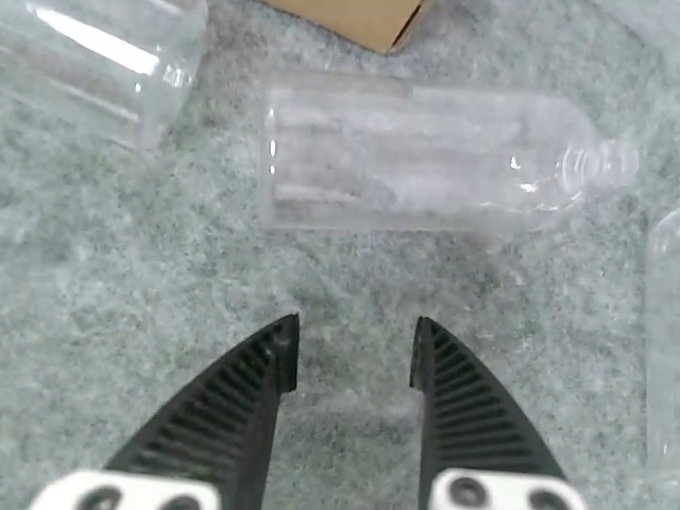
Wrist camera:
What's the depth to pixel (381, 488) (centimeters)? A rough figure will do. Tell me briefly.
Depth: 14 cm.
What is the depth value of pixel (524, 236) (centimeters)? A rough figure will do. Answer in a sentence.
The depth is 17 cm.
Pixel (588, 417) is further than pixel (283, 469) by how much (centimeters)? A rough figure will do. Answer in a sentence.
That's about 3 cm.
